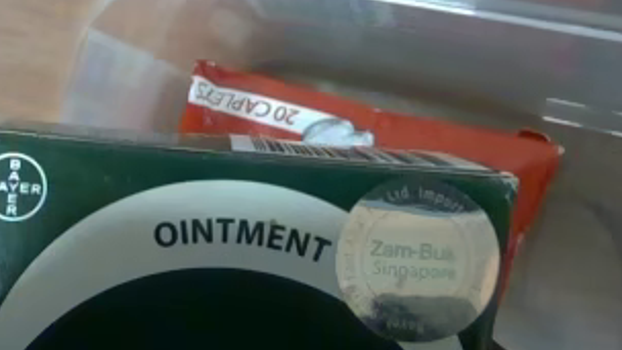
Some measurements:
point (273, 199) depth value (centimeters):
7.3
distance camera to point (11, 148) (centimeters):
6.8
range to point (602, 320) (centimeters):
14.9
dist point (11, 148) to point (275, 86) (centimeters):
6.6
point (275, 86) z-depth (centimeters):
12.8
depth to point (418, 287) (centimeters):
7.7
